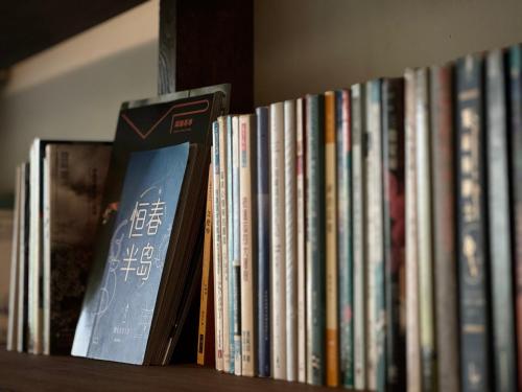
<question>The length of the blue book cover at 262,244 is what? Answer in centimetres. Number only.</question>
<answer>20.4</answer>
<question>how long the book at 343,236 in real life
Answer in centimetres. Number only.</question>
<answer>21.3</answer>
